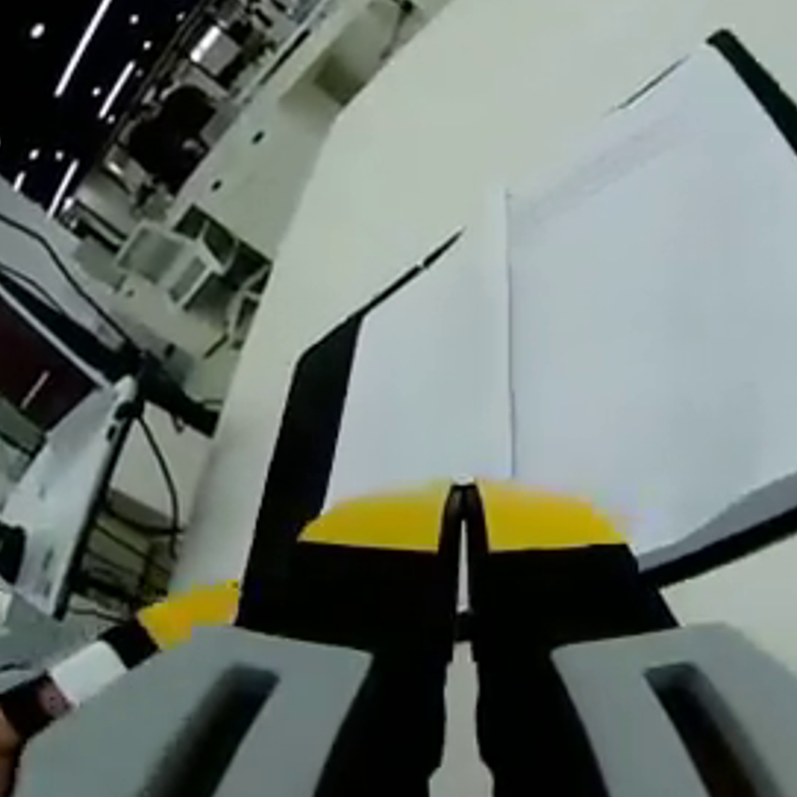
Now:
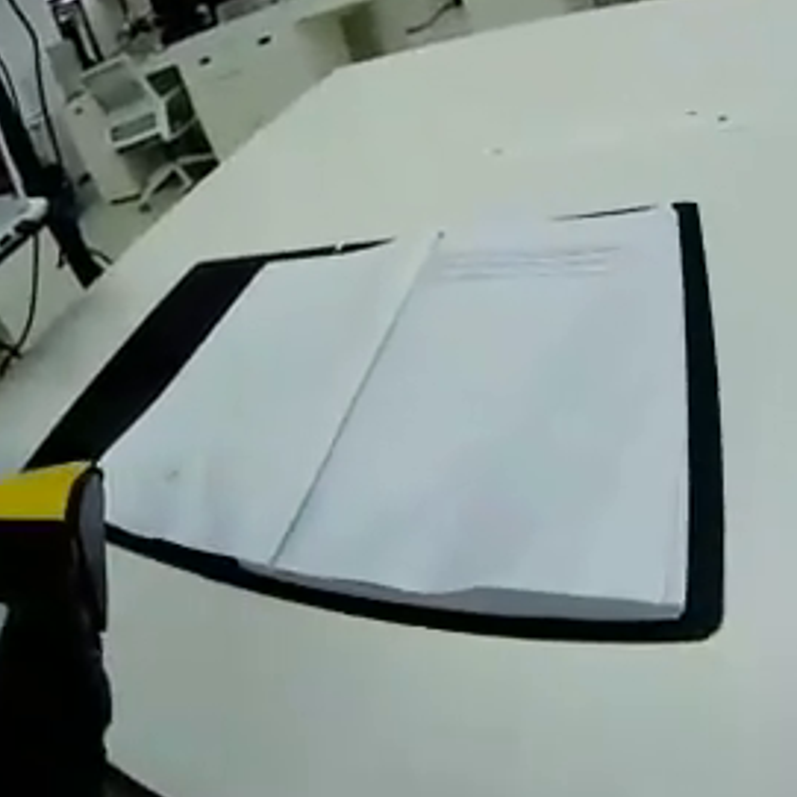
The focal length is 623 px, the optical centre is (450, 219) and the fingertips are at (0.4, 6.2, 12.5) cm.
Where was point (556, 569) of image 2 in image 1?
out of view
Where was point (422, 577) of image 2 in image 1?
[672, 524]
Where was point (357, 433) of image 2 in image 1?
[530, 419]
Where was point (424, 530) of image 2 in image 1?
[650, 474]
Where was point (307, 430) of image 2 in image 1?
[483, 444]
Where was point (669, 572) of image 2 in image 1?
out of view
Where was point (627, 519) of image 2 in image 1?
out of view
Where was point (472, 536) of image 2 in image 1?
[701, 449]
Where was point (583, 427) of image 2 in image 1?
[747, 284]
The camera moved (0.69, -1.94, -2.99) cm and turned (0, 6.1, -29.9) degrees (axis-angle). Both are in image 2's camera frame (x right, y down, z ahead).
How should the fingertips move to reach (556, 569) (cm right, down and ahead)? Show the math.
In image 1: out of view, so can't triangulate
Depth ≈ 21.9 cm
Right of the camera ≈ 4.2 cm
Down from the camera ≈ 14.1 cm
Offset = (right, down, depth) - fingertips = (4.2, 14.1, 21.9) - (0.4, 6.2, 12.5) = (3.8, 7.9, 9.4) cm
Would the fingertips close on that exact spot? no
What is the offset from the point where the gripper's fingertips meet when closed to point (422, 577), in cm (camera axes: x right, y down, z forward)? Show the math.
In image 1: (672, 524)
Lens distortion: too large to triangulate
Depth ≈ 23.3 cm
Right of the camera ≈ -1.2 cm
Down from the camera ≈ 15.2 cm
Offset = (right, down, depth) - fingertips = (-1.2, 15.2, 23.3) - (0.4, 6.2, 12.5) = (-1.6, 9.0, 10.8) cm
Would the fingertips close on that exact spot? no
